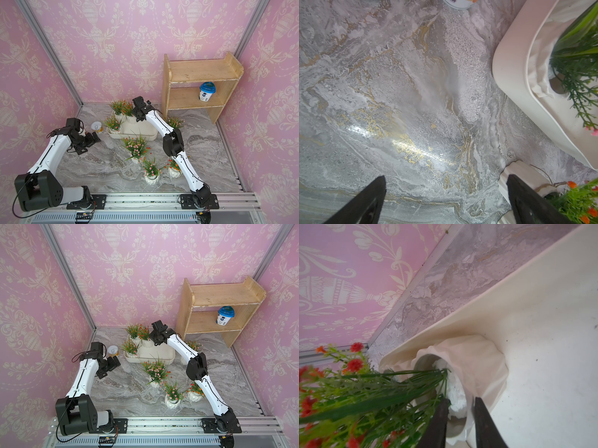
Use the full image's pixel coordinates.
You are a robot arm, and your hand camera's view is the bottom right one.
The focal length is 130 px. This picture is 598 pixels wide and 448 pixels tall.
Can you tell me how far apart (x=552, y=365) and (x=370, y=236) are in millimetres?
280

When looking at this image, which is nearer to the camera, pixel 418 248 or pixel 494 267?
pixel 494 267

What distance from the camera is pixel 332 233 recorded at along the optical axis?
0.575 feet

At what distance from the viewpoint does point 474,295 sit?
0.174 metres

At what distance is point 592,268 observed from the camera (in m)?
0.093

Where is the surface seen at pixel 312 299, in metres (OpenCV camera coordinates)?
(-0.254, -0.064, 0.260)

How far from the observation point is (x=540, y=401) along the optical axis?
0.129 meters

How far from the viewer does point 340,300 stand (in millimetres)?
287

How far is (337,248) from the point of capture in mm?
194

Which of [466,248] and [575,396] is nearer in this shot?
[575,396]

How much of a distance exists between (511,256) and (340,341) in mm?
544

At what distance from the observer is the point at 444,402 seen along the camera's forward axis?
90mm

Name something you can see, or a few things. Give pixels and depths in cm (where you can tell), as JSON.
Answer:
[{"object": "storage box", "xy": [552, 317], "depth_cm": 11.5}, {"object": "potted gypsophila", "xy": [478, 363]}]

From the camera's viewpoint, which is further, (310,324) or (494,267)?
(310,324)

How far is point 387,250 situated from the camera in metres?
0.218

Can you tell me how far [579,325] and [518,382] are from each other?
8.1 centimetres

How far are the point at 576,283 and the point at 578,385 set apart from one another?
8.7 cm

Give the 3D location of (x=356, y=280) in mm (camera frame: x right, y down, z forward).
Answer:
(-171, -98, 252)
